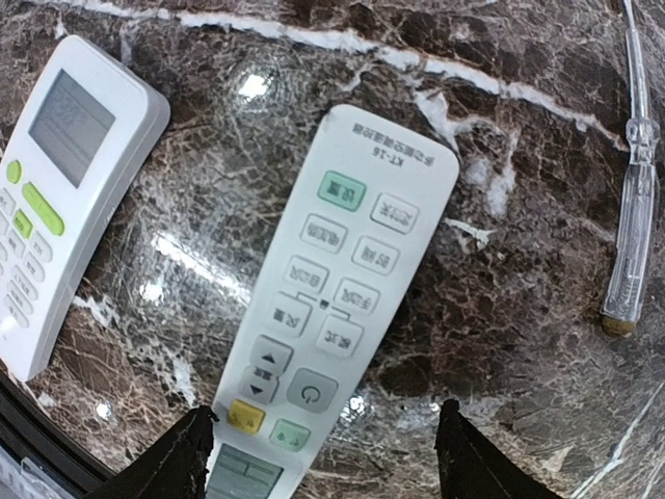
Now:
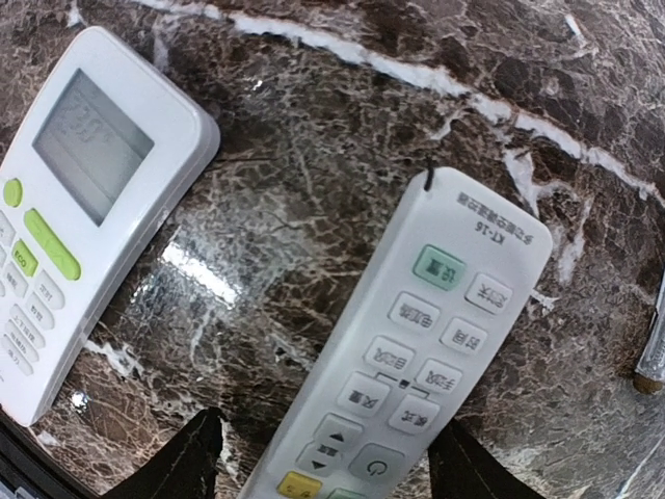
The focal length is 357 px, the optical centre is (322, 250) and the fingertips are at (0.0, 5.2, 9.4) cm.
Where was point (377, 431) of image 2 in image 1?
[306, 355]
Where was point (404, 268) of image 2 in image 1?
[310, 193]
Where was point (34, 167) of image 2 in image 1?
[30, 150]
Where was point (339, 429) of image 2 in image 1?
[269, 350]
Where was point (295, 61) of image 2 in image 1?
[227, 43]
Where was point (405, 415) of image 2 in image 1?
[328, 336]
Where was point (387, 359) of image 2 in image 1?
[301, 276]
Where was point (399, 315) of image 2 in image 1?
[307, 234]
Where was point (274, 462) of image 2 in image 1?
[222, 390]
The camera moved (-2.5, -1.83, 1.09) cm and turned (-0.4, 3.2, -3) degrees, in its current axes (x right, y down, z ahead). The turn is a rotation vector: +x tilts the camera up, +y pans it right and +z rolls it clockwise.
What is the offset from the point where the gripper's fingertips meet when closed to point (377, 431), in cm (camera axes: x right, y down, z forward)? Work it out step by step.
Match in image 1: (306, 355)
Lens distortion: noticeable, but triangulation still works here
Without the rotation = (306, 355) rotated by (0.4, -3.2, 3) degrees = (281, 351)
Parallax in x = 281 - 377 = -96 px
Pixels from centre = 281 - 322 = -41 px
Depth = (focal length * move right - pixels from centre * move ahead) / parallax = (357 * (-2.5) - (-41) * 1.09) / (-96) = (-892.5 - (-44.69)) / (-96) = -847.81 / (-96) = 8.8 cm
Right of the camera ~ 1.5 cm
Down from the camera ~ 5.0 cm
From the fingertips = (right, down, depth) - fingertips = (1.5, 5.0, 8.8) - (0.0, 5.2, 9.4) = (1.5, -0.2, -0.6) cm
Would the fingertips close on that exact spot? yes
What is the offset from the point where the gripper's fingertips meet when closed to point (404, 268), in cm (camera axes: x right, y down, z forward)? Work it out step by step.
Match in image 1: (310, 193)
Lens distortion: small
Without the rotation = (310, 193) rotated by (0.4, -3.2, 3) degrees = (293, 189)
Parallax in x = 293 - 404 = -111 px
Pixels from centre = 293 - 322 = -29 px
Depth = (focal length * move right - pixels from centre * move ahead) / parallax = (357 * (-2.5) - (-29) * 1.09) / (-111) = (-892.5 - (-31.61)) / (-111) = -860.89 / (-111) = 7.8 cm
Right of the camera = (x - centre x) * depth / focal length = (404 - 322) * 7.8 / 357 = 1.8 cm
Down from the camera = (y - centre y) * depth / focal length = (268 - 250) * 7.8 / 357 = 0.4 cm
From the fingertips = (right, down, depth) - fingertips = (1.8, 0.4, 7.8) - (0.0, 5.2, 9.4) = (1.8, -4.8, -1.6) cm
Would the fingertips close on that exact spot? no
